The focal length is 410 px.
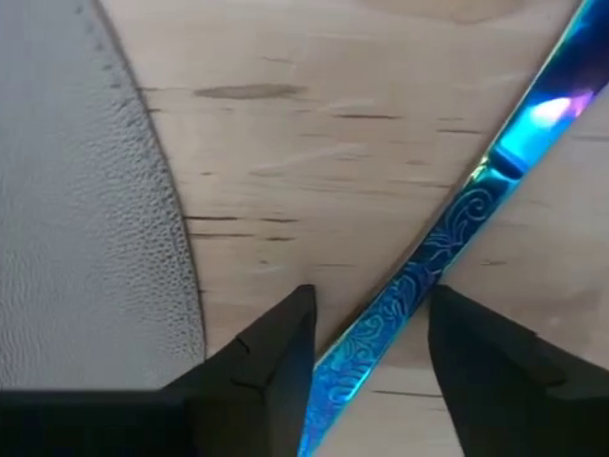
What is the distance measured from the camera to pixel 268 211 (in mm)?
103

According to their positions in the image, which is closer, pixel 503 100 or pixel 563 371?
pixel 563 371

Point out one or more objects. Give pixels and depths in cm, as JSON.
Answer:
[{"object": "blue utensil handle", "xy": [454, 241], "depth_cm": 10.1}]

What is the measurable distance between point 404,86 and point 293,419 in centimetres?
7.4

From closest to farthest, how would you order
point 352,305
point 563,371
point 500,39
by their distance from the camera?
point 563,371
point 500,39
point 352,305

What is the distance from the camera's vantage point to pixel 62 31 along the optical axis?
3.72 inches

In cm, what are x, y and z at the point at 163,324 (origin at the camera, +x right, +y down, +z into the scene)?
(-3.8, 2.6, 11.4)

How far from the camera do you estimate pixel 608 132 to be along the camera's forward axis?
0.093 meters

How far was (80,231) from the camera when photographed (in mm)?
108

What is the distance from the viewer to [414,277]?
0.343ft

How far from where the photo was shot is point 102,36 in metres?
0.094

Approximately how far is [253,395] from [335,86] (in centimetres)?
6.9

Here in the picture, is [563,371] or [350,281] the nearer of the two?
[563,371]

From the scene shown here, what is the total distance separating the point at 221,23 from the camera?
0.092m

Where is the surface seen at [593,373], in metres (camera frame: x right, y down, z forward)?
(0.043, 0.022, 0.058)

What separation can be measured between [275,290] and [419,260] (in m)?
0.038

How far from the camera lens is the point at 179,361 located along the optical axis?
0.117 metres

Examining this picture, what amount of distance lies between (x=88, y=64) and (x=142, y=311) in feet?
0.205
